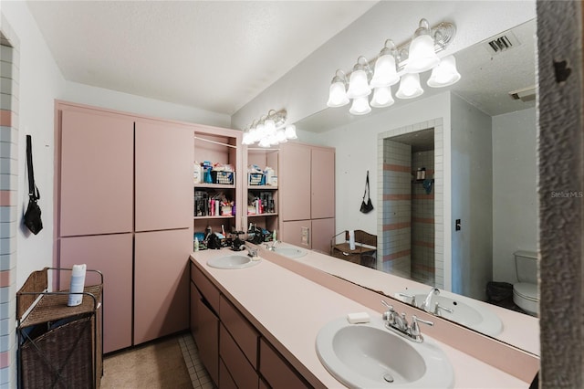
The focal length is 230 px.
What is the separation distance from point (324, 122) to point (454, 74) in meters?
0.84

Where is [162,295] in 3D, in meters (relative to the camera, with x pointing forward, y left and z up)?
(2.13, 1.18, -0.92)

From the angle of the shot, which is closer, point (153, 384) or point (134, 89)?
point (153, 384)

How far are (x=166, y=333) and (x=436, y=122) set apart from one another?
266cm

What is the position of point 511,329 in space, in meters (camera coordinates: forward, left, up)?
(0.83, -0.78, -0.48)

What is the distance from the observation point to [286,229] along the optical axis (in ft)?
6.84

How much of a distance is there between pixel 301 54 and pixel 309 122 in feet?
1.68

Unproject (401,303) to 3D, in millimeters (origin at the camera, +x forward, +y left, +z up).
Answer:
(1081, -506, -506)

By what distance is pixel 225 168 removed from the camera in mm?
2414

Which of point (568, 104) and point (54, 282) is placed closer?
point (568, 104)

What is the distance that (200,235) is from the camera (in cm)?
248

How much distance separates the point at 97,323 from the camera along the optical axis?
61.6 inches

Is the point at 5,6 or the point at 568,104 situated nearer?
the point at 568,104

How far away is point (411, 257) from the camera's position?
3.74ft

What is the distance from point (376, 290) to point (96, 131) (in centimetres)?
233

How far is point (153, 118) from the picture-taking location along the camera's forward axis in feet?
6.83

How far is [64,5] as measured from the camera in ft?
4.30

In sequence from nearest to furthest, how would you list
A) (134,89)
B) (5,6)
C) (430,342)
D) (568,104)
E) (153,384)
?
1. (568,104)
2. (430,342)
3. (5,6)
4. (153,384)
5. (134,89)

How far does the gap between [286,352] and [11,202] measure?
1424 mm

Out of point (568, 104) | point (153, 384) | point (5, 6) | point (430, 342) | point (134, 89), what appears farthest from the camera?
point (134, 89)

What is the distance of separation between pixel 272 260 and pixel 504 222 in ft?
5.29

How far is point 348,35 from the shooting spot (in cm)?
145

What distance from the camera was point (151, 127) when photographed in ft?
6.81
